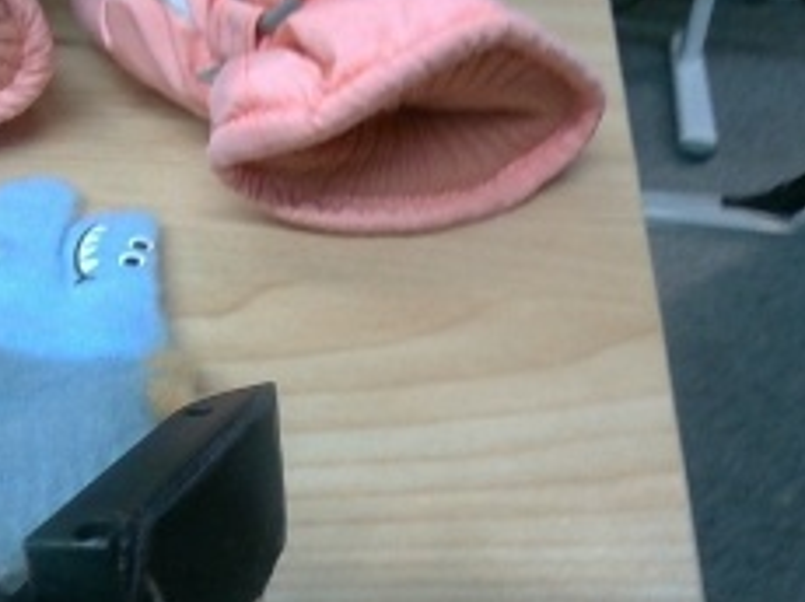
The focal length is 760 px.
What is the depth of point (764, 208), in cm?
130.5
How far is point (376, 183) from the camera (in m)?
0.192
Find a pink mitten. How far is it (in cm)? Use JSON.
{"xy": [404, 141], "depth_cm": 20.4}
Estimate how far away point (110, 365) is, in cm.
14.5
